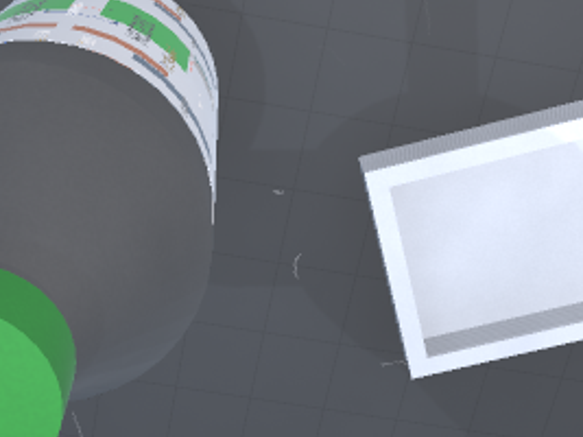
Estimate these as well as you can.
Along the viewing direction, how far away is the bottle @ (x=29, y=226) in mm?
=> 152 millimeters.
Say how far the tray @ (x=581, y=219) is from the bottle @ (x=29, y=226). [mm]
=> 216 millimeters.
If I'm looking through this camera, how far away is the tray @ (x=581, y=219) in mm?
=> 324 millimeters.
